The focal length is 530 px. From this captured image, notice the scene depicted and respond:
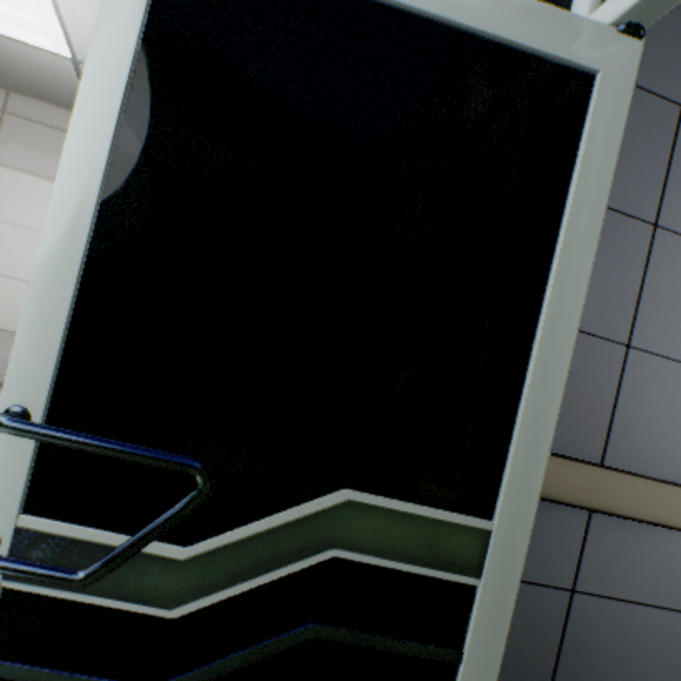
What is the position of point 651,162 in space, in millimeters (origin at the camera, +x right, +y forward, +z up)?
(1199, 2262, 671)

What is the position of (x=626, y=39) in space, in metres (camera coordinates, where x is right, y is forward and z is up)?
(0.56, 1.18, 0.59)

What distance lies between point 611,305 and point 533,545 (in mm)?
971

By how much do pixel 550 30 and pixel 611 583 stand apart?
195 centimetres

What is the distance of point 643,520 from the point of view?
2087mm

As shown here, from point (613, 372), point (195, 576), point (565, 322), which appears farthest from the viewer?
point (613, 372)

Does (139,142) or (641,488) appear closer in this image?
(139,142)

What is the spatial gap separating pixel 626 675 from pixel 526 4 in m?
2.34

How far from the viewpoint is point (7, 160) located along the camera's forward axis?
16.3 ft

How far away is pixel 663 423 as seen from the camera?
2211 mm

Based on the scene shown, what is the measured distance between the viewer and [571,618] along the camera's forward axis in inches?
80.4

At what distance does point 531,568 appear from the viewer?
201 cm

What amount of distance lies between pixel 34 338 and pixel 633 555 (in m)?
2.27

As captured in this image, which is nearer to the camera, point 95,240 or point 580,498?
point 95,240

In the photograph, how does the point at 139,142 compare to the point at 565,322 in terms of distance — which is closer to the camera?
the point at 139,142

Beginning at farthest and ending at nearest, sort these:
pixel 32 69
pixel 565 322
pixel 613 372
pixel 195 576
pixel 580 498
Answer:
1. pixel 32 69
2. pixel 613 372
3. pixel 580 498
4. pixel 565 322
5. pixel 195 576

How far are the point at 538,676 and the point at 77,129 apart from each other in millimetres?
2312

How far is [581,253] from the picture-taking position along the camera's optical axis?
1120 millimetres

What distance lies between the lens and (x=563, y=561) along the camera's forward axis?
205cm

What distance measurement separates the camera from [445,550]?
3.33 ft

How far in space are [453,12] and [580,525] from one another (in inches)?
71.0

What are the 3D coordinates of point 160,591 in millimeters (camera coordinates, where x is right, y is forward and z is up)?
(-328, 902, -460)

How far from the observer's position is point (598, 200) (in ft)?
3.73
